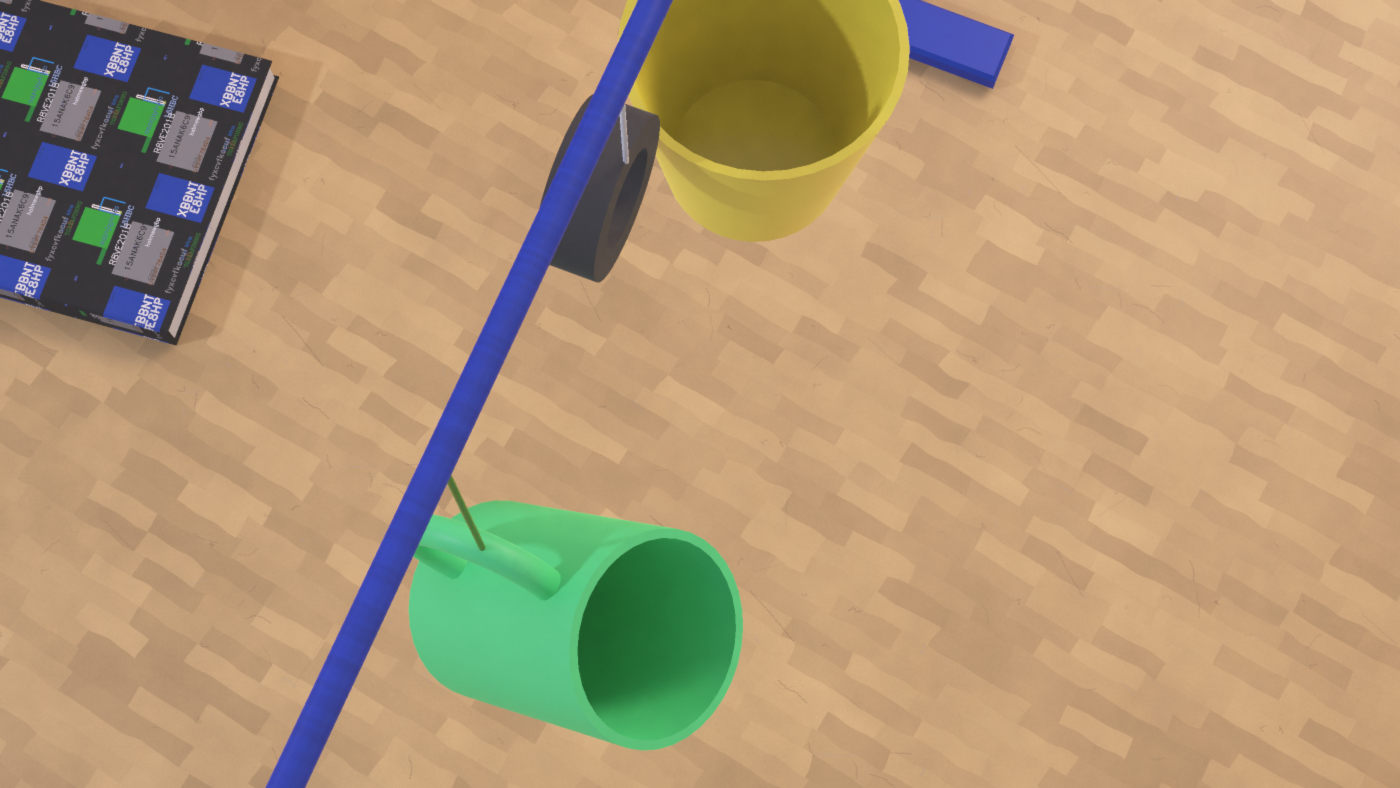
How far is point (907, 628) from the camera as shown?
89.6 cm

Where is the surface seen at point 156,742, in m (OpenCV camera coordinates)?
(-0.257, 0.165, 0.877)

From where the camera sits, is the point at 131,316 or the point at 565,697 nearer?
the point at 565,697

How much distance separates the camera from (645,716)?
1.922 feet

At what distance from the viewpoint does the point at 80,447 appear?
0.919 metres

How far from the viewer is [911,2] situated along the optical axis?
0.982 meters

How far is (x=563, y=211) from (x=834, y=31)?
196mm

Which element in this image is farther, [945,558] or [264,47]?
[264,47]

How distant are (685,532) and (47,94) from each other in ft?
1.794

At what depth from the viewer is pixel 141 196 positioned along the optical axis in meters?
0.939

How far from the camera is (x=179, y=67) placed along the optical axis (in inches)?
37.81

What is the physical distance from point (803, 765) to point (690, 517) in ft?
0.431

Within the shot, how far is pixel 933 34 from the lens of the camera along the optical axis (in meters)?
0.977

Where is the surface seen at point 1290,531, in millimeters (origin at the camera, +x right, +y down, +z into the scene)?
(290, 67, 912)

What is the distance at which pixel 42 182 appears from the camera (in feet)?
3.086

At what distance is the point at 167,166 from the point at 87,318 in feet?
0.285
